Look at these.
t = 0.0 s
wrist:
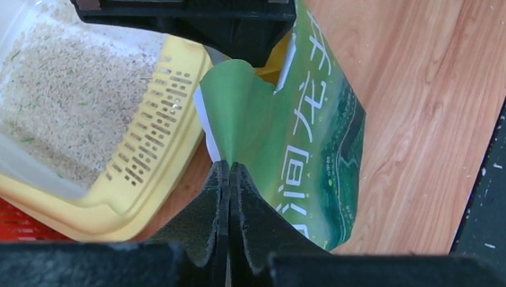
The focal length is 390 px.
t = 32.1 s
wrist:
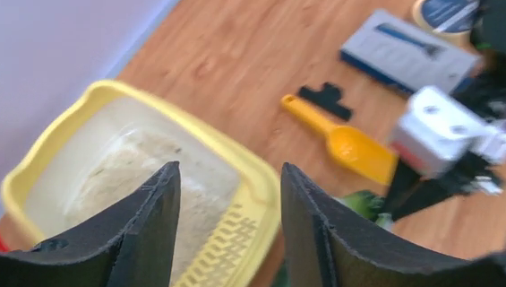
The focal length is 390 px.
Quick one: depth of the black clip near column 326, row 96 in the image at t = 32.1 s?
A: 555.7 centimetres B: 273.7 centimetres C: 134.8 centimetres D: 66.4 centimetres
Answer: D: 66.4 centimetres
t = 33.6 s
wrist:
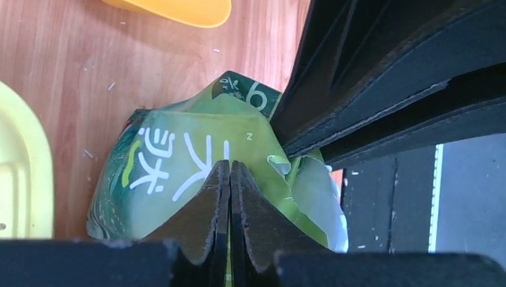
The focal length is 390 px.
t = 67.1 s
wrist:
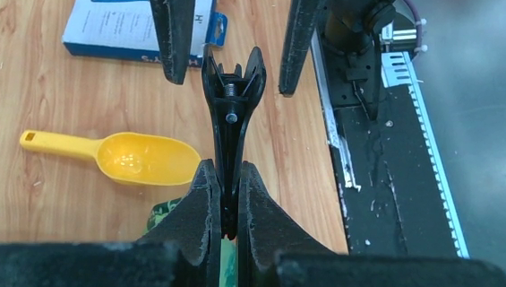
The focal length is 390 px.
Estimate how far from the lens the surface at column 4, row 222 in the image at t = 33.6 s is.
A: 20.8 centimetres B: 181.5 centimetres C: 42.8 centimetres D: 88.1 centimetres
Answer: A: 20.8 centimetres
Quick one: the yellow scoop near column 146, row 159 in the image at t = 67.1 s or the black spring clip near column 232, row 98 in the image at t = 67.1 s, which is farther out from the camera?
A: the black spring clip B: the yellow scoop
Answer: B: the yellow scoop
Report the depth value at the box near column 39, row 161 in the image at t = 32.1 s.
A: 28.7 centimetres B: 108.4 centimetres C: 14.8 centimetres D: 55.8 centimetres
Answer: D: 55.8 centimetres
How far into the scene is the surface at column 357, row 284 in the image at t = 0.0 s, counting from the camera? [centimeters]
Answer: 3.2 centimetres
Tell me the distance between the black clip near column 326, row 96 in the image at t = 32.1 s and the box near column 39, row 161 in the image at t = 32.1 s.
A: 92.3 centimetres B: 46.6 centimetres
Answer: B: 46.6 centimetres
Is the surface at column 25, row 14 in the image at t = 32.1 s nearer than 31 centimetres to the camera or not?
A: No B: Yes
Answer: A: No
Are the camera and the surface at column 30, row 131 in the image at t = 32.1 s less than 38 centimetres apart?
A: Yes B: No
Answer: B: No
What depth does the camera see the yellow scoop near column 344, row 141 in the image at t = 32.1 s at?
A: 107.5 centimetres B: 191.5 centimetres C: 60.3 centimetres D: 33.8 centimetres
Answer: C: 60.3 centimetres
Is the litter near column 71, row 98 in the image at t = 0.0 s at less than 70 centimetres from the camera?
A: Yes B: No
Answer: A: Yes
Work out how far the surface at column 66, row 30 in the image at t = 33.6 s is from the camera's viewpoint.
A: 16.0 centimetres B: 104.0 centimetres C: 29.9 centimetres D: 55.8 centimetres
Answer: C: 29.9 centimetres
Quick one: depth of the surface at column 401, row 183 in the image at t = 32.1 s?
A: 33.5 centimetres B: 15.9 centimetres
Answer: A: 33.5 centimetres
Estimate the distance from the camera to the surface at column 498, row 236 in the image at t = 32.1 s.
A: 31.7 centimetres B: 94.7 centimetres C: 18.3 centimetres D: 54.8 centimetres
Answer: D: 54.8 centimetres
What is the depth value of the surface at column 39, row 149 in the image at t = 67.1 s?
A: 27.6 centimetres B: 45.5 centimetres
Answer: B: 45.5 centimetres
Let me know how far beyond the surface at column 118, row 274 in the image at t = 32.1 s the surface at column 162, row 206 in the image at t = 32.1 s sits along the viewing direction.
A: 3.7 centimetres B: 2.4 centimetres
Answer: A: 3.7 centimetres
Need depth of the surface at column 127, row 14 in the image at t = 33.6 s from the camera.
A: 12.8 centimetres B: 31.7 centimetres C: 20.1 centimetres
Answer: B: 31.7 centimetres
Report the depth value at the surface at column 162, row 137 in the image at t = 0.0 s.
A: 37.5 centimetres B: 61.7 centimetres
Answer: A: 37.5 centimetres
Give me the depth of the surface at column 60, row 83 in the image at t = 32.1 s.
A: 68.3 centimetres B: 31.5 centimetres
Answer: A: 68.3 centimetres
